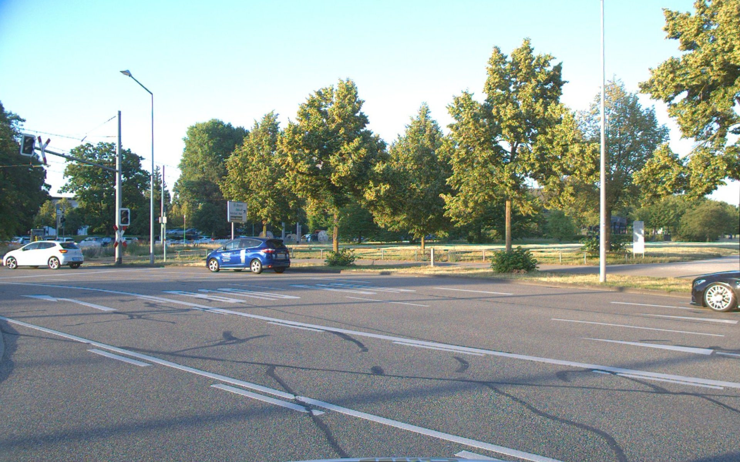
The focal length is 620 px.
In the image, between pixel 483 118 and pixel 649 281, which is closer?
pixel 649 281

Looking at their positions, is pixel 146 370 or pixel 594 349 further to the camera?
pixel 594 349

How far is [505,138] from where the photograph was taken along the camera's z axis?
2433 cm

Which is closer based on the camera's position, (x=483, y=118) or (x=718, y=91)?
(x=718, y=91)

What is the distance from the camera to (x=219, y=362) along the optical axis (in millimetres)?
7618

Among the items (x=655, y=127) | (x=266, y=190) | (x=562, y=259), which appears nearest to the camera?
(x=655, y=127)

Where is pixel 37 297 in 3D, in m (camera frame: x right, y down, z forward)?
(-8.74, 1.72, 16.06)

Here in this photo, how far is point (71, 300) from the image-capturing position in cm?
1523

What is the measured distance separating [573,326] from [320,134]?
71.7 ft

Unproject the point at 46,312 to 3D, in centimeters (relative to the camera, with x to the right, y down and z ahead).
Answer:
(-677, 167, 1279)

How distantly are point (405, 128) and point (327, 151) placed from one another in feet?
29.1

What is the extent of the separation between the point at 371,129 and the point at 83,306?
21514 mm

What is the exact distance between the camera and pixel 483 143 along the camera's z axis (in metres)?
24.5

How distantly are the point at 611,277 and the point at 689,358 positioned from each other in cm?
1580

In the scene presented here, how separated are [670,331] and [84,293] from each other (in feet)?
48.0

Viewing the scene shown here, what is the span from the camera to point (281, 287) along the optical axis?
19702 mm

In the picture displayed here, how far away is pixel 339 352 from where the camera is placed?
8483mm

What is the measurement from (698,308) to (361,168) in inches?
777

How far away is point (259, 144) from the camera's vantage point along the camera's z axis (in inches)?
1724

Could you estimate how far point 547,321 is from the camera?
11984 mm

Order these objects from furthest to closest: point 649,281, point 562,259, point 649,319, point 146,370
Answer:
point 562,259
point 649,281
point 649,319
point 146,370

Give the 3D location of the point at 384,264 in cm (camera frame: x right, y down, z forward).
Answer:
(43, 195, 3386)

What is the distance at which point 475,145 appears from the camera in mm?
24872
